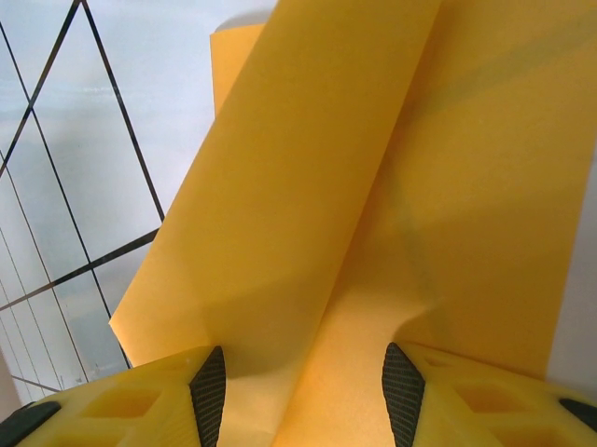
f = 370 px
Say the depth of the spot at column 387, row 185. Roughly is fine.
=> 3 inches
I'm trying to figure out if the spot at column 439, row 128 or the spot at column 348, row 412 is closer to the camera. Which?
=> the spot at column 439, row 128
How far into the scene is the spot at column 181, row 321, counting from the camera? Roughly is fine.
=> 4 inches
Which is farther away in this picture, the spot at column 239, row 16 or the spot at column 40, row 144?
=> the spot at column 40, row 144
